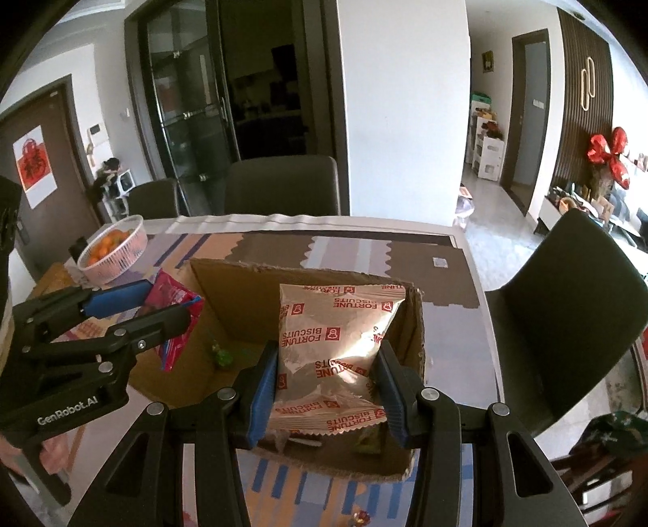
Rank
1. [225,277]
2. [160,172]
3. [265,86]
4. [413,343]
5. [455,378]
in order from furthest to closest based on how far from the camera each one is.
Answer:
[265,86] > [160,172] > [455,378] > [225,277] > [413,343]

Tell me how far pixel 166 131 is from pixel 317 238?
1763 millimetres

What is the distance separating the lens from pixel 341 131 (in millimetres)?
1073

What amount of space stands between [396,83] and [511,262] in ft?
4.75

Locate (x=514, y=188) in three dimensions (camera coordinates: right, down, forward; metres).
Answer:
(2.402, -1.163, 2.385)

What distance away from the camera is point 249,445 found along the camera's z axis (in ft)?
0.20

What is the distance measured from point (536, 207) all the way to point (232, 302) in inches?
103.51

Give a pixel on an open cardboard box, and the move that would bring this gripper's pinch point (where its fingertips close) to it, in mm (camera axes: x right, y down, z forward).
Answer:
(242, 300), offset (-92, -14, 127)

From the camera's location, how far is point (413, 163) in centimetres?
109.8

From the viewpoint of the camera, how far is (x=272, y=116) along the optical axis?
271.8cm

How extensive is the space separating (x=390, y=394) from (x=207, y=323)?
0.847ft

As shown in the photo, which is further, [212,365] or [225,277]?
[212,365]

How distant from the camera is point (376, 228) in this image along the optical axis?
53.0 cm

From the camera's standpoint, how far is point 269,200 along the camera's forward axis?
2.279ft

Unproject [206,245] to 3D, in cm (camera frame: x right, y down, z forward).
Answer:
(-28.5, -7.9, 53.4)

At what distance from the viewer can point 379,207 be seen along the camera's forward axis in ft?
4.31

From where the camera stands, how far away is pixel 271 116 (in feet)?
8.98

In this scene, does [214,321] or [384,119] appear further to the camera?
[384,119]
